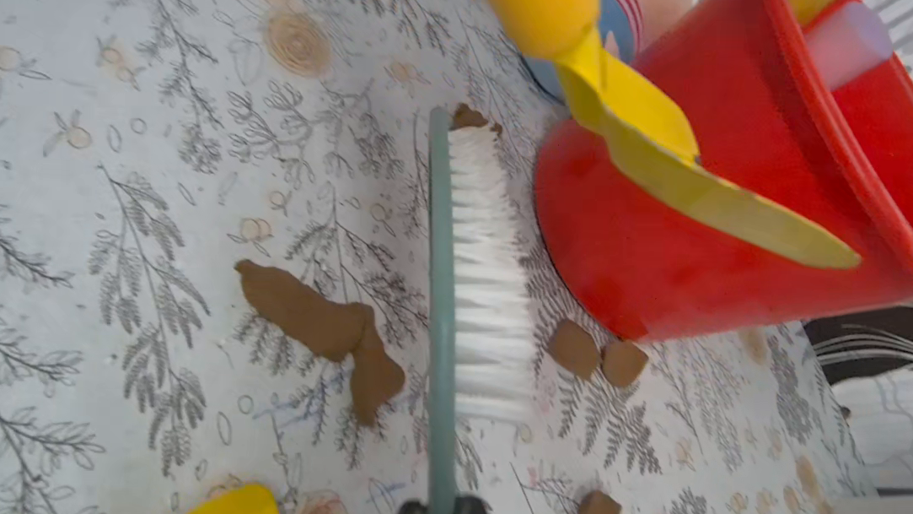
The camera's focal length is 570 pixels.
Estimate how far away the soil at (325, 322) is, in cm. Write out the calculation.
True span: about 7.7 cm
Opposite edges: (274, 267), (393, 395)
Span in the image = sqrt((393 - 274)^2 + (395 - 267)^2) = 175 px
Distance from the camera = focal length * true span / span in the image = 570 * 7.7 / 175 = 25.1 cm
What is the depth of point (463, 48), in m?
0.397
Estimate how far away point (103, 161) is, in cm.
22.6
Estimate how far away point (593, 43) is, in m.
0.108
